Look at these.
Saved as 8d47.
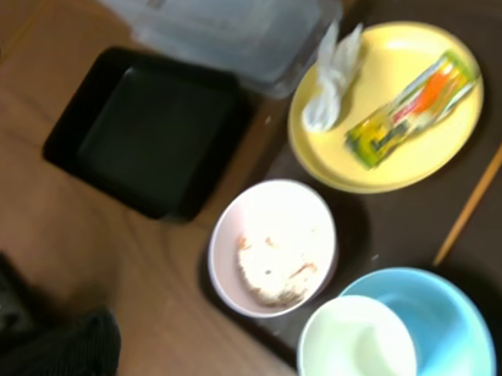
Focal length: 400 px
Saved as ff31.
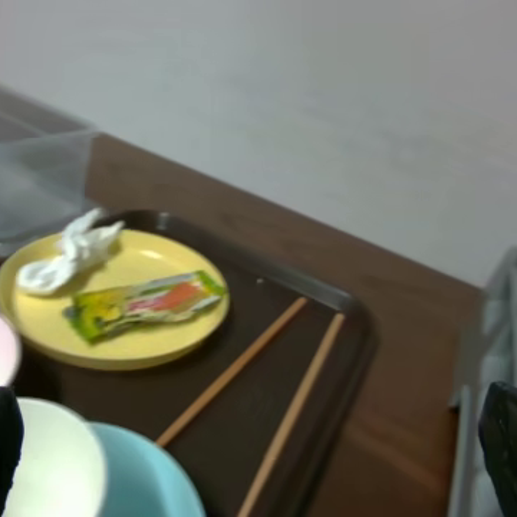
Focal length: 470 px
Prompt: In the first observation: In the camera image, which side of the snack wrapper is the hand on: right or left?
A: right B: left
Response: B: left

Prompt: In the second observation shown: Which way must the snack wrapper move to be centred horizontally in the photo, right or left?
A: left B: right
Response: B: right

